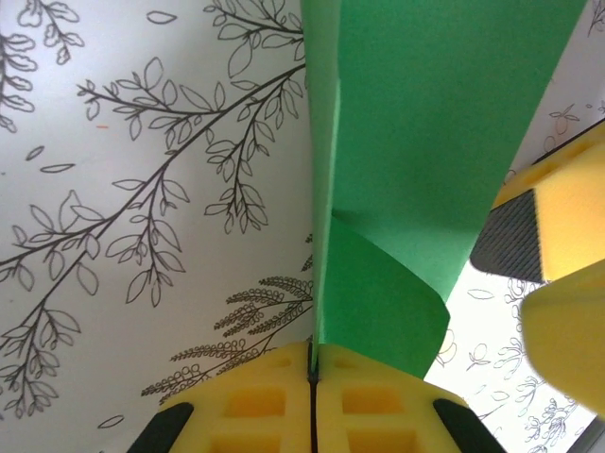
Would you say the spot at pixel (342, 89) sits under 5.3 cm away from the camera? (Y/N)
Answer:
N.
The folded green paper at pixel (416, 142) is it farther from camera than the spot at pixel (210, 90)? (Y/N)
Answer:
Y.
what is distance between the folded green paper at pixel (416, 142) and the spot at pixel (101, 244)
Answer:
8.6 cm.
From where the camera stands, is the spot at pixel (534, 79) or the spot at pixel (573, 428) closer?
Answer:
The spot at pixel (534, 79).
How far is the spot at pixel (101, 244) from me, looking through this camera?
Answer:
7.9 cm.
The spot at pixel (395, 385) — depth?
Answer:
6.9 cm.
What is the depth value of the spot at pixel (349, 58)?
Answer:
9.5 cm.
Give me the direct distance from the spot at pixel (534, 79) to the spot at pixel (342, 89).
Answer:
7.2 cm.
